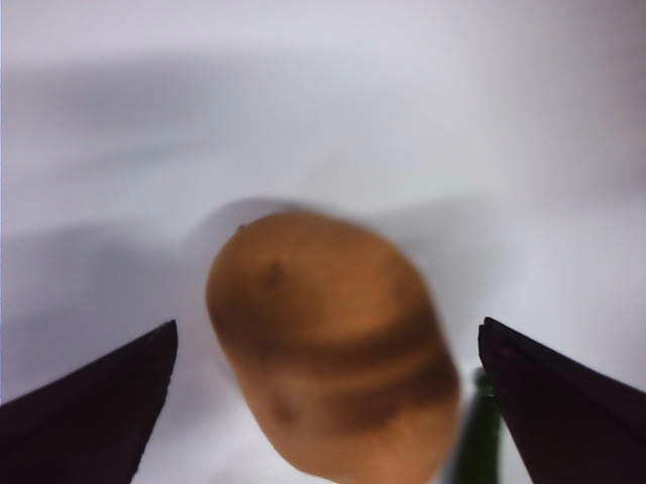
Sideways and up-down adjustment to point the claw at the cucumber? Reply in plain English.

For a straight-on approach to the cucumber, shift the end effector 3.3 centimeters right and 0.3 centimeters down.

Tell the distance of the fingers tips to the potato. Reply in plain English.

From the fingertips, the distance to the potato comes to 1.0 centimeters.

